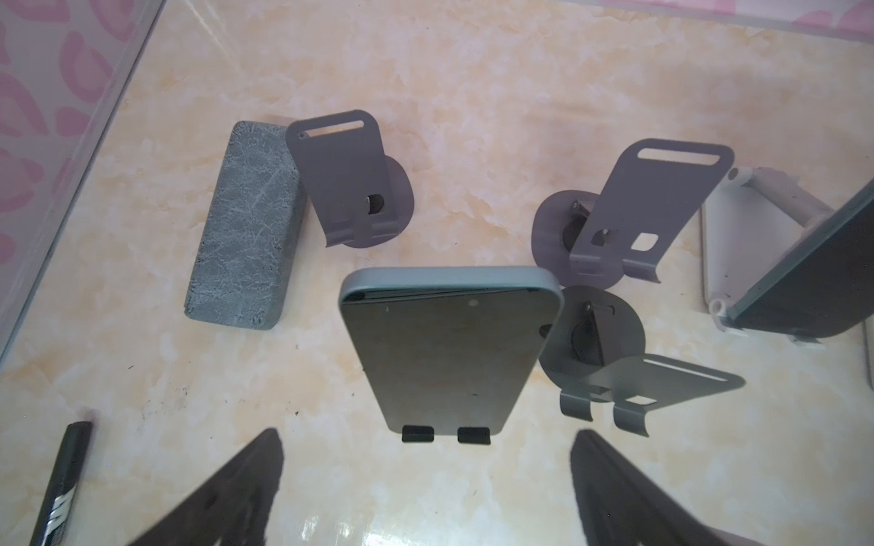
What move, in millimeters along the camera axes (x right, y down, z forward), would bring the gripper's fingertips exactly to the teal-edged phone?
(7, -32, 9)
